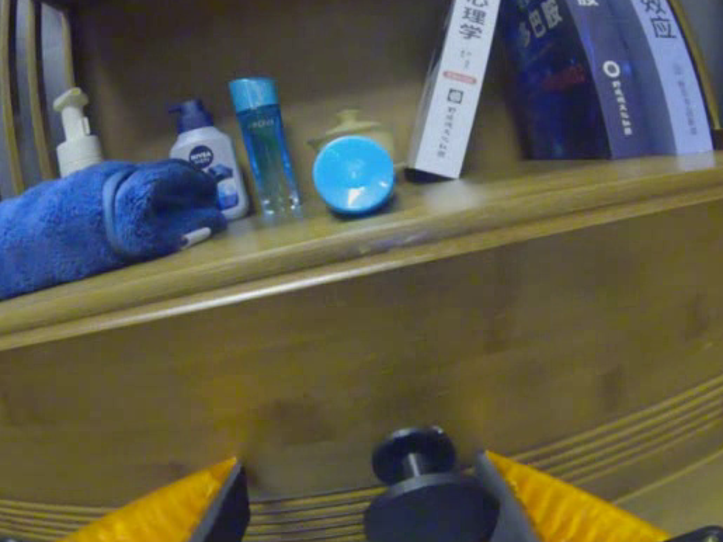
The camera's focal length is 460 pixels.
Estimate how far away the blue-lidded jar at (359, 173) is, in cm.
17.5
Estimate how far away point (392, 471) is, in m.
0.147
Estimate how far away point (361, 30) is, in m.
0.430
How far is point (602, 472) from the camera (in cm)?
15.9
